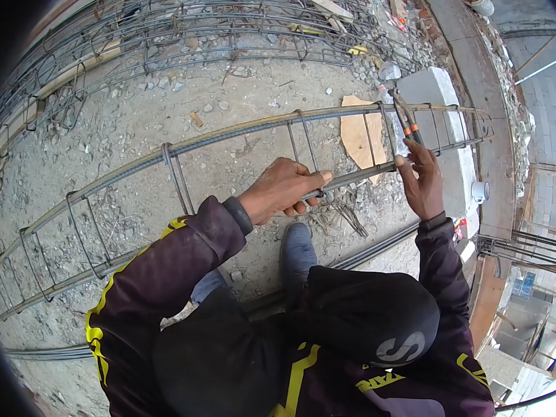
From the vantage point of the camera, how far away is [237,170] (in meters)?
0.54

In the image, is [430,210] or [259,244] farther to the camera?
[259,244]

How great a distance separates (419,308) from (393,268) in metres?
0.67

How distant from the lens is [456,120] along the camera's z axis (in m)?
0.51

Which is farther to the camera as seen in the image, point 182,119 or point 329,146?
point 329,146

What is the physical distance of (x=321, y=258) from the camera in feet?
2.07

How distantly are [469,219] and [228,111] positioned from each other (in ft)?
4.17

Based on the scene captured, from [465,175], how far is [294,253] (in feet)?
2.26

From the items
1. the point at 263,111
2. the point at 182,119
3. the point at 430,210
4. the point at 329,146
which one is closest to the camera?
the point at 430,210

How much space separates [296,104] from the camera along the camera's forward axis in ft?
1.88

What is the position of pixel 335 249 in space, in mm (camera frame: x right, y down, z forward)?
(182, 130, 651)

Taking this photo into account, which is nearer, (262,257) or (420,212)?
(420,212)

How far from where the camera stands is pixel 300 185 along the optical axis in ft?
0.88

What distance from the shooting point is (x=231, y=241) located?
233 mm

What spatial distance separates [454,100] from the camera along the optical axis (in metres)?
0.52

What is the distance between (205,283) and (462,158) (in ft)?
3.06

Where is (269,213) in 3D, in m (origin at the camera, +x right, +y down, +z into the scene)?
(-0.011, 0.007, 0.273)

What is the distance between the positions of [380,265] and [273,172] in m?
0.64

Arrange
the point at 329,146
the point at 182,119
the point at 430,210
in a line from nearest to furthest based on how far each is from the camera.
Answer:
the point at 430,210
the point at 182,119
the point at 329,146

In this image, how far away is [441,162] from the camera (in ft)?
2.04

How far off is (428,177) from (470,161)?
1.987 feet

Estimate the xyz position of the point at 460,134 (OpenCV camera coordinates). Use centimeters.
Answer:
(64.5, -27.9, 52.4)

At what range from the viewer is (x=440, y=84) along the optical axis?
0.49 meters
